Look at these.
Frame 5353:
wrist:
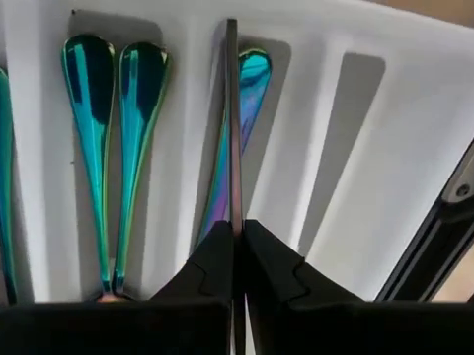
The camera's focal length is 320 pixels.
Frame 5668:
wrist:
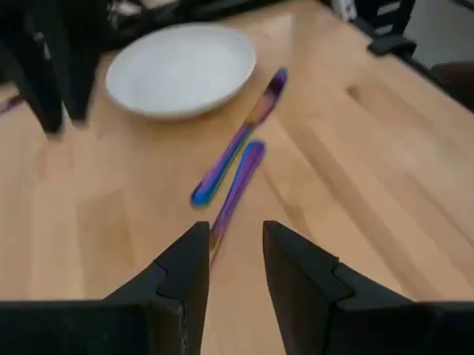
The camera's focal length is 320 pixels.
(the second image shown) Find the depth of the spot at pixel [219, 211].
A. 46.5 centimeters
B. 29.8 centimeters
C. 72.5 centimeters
B.
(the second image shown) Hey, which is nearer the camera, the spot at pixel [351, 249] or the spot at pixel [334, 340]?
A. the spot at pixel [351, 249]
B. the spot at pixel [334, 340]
B.
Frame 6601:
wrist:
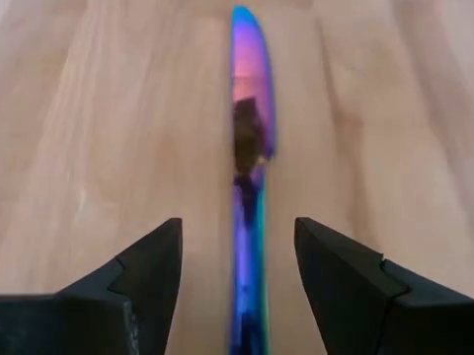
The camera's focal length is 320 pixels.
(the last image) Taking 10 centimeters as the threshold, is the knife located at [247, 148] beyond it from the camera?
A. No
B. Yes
B.
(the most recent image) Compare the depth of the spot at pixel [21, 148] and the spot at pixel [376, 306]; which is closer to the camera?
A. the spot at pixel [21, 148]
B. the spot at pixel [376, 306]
B.
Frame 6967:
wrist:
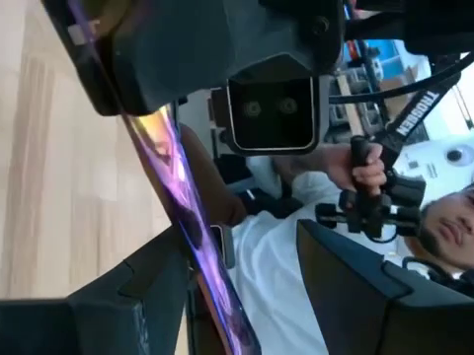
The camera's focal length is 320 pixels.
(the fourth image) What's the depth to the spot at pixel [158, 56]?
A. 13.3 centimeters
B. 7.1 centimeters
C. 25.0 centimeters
B.
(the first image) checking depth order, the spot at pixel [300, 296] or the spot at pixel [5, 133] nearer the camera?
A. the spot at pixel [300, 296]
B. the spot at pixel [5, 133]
A.
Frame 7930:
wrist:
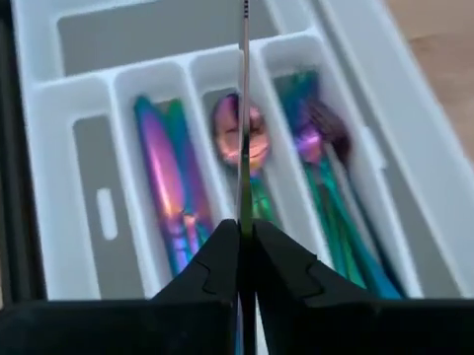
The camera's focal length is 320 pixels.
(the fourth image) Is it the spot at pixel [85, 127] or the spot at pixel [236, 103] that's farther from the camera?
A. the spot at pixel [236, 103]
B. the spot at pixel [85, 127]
B.
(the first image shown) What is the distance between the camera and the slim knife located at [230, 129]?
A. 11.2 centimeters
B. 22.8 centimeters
A.
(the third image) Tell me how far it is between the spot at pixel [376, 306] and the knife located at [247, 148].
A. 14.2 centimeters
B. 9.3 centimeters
B.
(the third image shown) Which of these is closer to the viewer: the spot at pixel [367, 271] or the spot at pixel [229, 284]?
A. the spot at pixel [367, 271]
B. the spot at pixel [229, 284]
A.
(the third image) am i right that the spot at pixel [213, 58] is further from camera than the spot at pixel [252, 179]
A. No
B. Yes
B.
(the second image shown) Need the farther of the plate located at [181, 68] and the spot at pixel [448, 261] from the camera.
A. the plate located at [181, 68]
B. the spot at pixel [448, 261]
A.
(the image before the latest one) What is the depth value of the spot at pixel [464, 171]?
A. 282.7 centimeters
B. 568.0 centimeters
A.
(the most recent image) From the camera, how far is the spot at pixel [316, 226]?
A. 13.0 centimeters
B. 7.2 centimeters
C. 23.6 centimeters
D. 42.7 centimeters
C.
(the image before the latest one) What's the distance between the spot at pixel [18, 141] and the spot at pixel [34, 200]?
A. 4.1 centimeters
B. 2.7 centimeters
A.
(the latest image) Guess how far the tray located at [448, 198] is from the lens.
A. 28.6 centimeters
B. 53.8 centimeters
A.
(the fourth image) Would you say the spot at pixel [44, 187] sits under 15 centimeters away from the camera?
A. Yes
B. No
B.
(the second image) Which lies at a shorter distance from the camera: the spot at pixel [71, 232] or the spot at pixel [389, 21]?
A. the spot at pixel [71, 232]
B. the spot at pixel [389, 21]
A.
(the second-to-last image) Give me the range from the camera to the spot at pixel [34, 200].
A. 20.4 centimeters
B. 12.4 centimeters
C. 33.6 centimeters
A.
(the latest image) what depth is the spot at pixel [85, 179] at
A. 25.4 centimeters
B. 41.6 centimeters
A.
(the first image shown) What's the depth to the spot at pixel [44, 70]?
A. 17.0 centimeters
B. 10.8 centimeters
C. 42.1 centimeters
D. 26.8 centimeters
B.
